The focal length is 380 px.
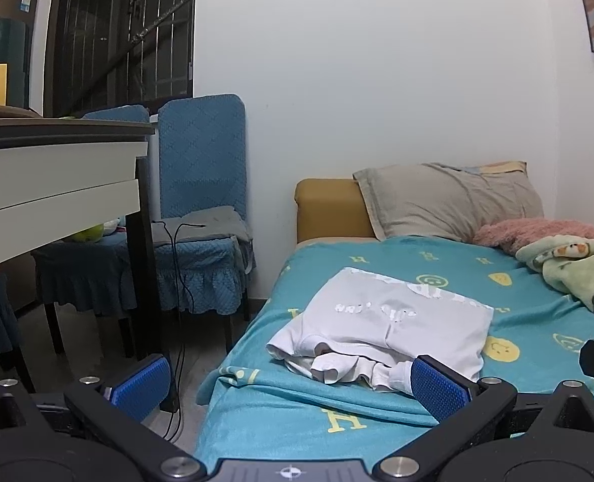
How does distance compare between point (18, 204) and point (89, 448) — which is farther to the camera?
point (18, 204)

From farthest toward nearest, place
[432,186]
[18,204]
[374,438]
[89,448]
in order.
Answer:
[432,186], [18,204], [374,438], [89,448]

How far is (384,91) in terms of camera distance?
131.8cm

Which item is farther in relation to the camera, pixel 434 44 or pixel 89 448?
pixel 434 44

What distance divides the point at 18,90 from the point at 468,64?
1.480m

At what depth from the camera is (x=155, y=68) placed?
1.482 metres

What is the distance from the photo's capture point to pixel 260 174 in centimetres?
145.0

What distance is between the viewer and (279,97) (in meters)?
1.374

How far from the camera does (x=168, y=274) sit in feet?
3.564

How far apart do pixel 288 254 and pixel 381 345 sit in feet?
3.417

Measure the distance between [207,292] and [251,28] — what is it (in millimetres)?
1037

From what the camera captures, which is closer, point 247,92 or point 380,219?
point 380,219

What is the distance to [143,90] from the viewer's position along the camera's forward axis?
4.961ft

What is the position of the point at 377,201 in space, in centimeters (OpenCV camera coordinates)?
(26.7, -13.3, 121.6)

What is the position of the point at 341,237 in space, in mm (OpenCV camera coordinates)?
(147, -12, 1226)

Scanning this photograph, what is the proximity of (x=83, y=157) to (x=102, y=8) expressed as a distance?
4.983 feet

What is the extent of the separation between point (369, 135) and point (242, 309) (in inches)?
33.01

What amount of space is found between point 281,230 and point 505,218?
33.20 inches

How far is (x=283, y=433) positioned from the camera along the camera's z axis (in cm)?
35.9

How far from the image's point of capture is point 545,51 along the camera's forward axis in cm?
118.7

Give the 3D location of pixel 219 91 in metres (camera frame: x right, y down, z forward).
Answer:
(-0.306, -0.603, 1.396)

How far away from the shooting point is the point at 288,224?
1.470 metres

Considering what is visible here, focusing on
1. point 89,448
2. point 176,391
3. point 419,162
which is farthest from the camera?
point 419,162
